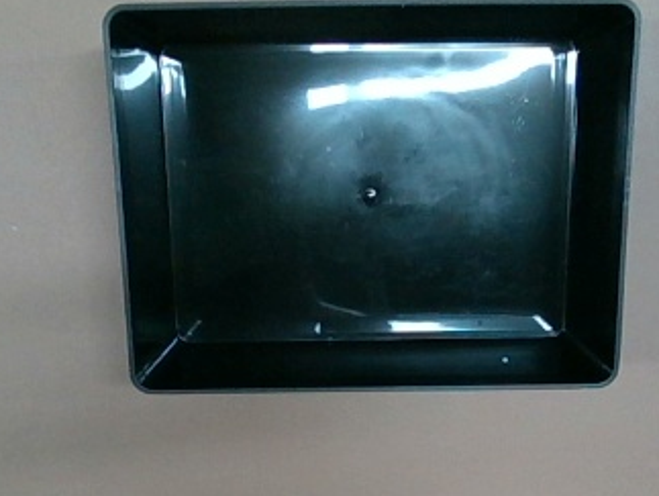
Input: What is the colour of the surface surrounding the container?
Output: The surface is a pinkish beige.
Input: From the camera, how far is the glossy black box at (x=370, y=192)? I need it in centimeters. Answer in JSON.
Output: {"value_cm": 60.0}
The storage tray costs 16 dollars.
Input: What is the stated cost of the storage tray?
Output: The storage tray costs 16 dollars.
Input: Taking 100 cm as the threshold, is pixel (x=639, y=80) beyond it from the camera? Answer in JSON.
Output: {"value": false}
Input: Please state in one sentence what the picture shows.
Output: The picture shows an empty, glossy black rectangular tray or box with rounded corners, resting on a plain surface.
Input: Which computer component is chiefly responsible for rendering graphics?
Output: The graphics processing unit (GPU).
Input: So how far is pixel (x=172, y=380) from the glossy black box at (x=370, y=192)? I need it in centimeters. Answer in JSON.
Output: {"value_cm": 20.1}
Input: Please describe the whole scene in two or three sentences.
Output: A dark, open rectangular container is seen from above on a plain, pinkish-beige surface. Its shiny interior holds no objects and reflects bright light, most noticeably along the upper part of its base. A small raised or indented mark is visible near the middle of the base.
